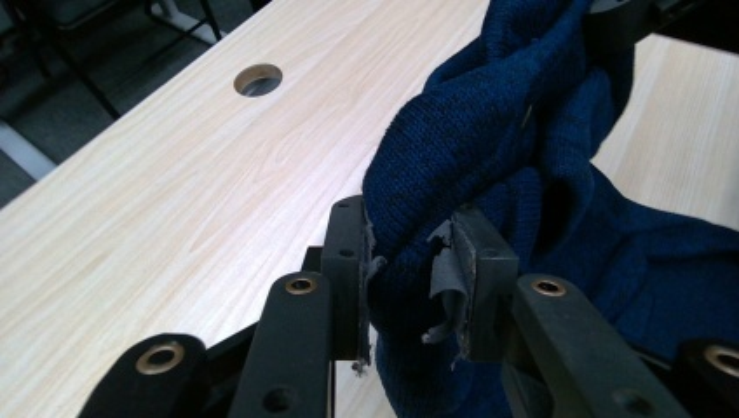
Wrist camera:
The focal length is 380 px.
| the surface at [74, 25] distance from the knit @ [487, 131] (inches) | 46 |
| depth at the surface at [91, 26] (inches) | 37 |
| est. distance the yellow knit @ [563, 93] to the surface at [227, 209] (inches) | Yellow knit not visible |
